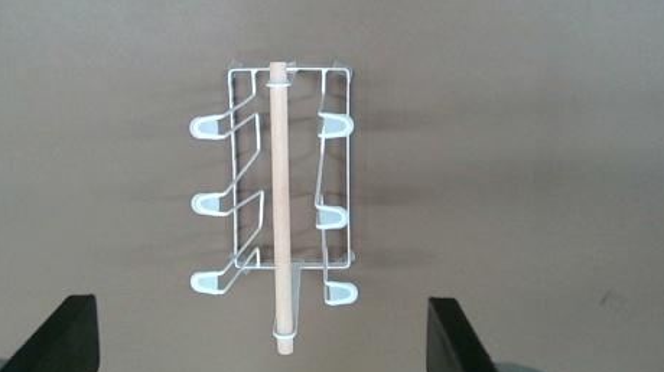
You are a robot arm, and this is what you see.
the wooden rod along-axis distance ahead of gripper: 287 mm.
